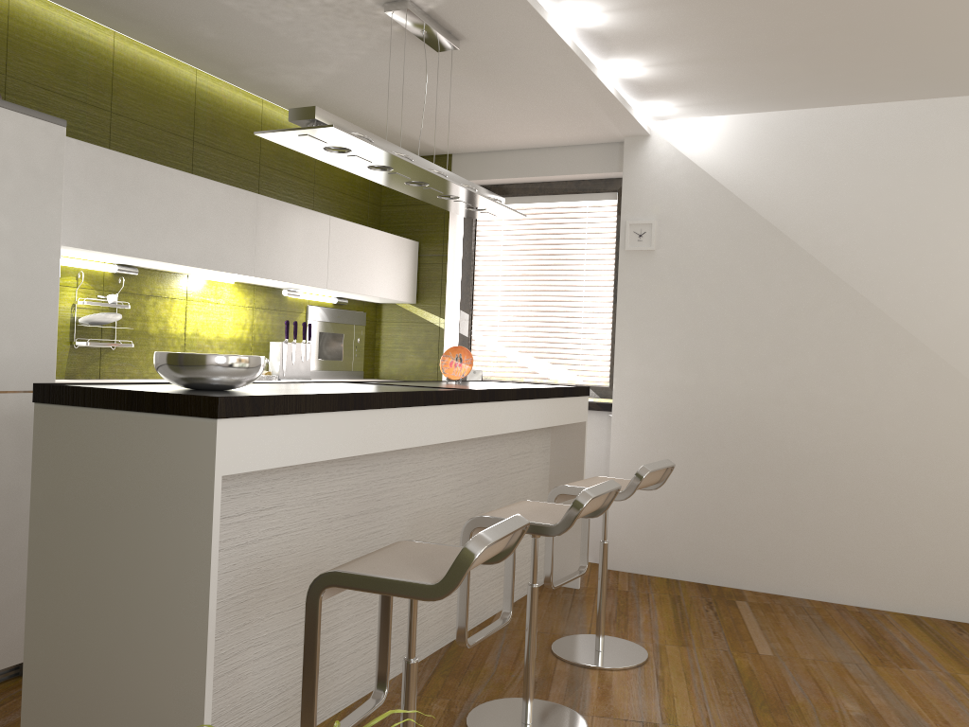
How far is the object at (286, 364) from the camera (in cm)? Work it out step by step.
Endpoints: (269, 362), (310, 362)
True size ≈ 24.2 cm
Size in the image = 310 − 269 = 41 px
Focal length ≈ 840 px
Distance = focal length × true size / size in the image = 840 × 24.2 / 41 = 495.8 cm
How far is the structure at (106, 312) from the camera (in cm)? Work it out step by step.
Endpoints: (81, 270), (81, 347)
True size ≈ 35.3 cm
Size in the image = 347 − 270 = 77 px
Distance = focal length × true size / size in the image = 840 × 35.3 / 77 = 385.1 cm
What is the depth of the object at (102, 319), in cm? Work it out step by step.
Endpoints: (78, 321), (121, 318)
True size ≈ 19.7 cm
Size in the image = √((121 − 78)² + (321 − 318)²) = 43 px
Distance = focal length × true size / size in the image = 840 × 19.7 / 43 = 384.8 cm
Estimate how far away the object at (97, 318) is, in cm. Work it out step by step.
Endpoints: (78, 319), (121, 317)
True size ≈ 19.5 cm
Size in the image = √((121 − 78)² + (319 − 317)²) = 43 px
Distance = focal length × true size / size in the image = 840 × 19.5 / 43 = 380.9 cm
